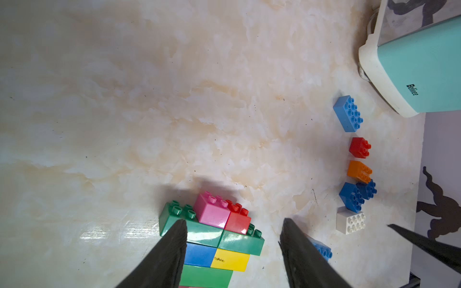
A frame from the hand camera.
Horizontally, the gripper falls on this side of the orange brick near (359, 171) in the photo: left
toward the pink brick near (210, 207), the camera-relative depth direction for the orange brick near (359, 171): closer
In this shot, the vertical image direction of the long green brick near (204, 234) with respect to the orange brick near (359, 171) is down.
